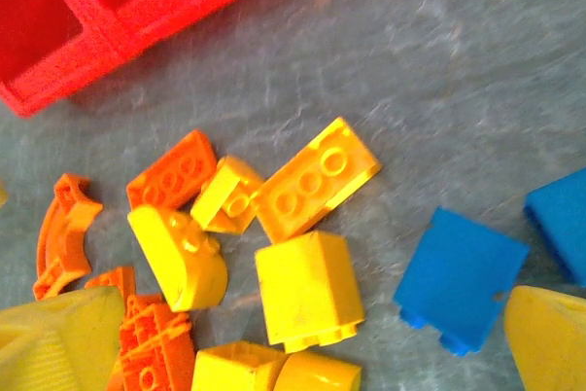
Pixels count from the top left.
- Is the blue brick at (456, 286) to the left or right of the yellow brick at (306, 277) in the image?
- Right.
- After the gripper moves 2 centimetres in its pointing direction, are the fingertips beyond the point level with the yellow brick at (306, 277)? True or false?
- False.
